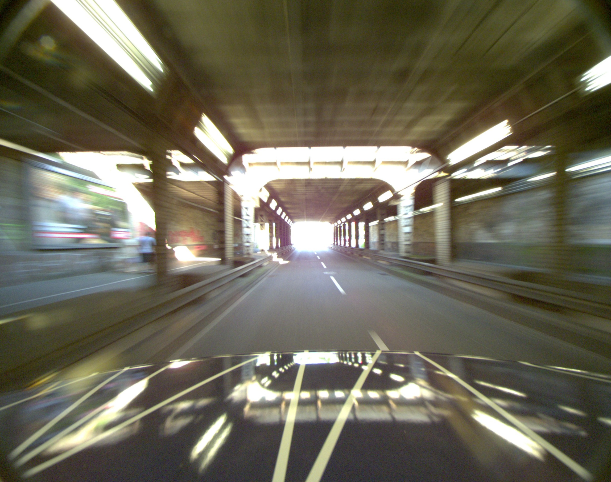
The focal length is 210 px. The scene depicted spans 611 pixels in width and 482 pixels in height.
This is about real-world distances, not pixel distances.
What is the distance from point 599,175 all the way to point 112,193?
19.9 m

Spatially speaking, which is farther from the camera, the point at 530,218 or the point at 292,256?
the point at 292,256

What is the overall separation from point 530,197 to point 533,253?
2746 mm

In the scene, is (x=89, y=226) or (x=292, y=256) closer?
(x=89, y=226)

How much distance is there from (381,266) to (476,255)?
7.29m

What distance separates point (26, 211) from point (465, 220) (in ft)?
70.4

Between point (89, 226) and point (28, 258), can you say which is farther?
point (89, 226)

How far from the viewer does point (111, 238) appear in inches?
383

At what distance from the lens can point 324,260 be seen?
1598 cm

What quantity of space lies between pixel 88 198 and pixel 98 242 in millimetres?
1838

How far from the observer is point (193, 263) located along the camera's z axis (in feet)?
45.6

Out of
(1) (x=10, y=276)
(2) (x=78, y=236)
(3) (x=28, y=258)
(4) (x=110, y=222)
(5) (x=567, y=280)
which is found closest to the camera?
(5) (x=567, y=280)

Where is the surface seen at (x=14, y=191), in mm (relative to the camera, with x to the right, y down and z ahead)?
(-9011, -1614, 6629)

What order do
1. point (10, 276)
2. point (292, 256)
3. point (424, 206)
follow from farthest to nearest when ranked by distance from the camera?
1. point (292, 256)
2. point (424, 206)
3. point (10, 276)

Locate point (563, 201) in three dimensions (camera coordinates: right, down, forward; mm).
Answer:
(4668, -756, 3907)

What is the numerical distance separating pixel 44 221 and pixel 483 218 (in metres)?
20.7

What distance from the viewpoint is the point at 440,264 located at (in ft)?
26.4

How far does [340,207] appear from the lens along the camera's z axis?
70.2 feet

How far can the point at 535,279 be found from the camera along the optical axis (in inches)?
187

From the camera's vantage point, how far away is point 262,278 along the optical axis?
916 cm

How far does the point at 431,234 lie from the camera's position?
1892 cm

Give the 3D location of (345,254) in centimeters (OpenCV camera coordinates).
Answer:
(380, 112, 2119)

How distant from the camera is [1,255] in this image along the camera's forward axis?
632cm
